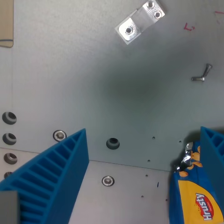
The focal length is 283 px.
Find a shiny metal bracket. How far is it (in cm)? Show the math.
Pixel: (140, 20)
Edge pixels: (133, 12), (146, 28)
Apparent span = sqrt((146 - 133)^2 + (28 - 12)^2) = 21 px
Actual span ≈ 2.0 cm
Depth = focal length * actual span / apparent span = 283 * 2.0 / 21 = 27.0 cm
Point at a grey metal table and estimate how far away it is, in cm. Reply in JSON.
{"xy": [140, 93], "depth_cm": 31.8}
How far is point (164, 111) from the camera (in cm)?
32.8
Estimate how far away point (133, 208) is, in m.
0.385
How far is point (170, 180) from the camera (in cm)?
36.8
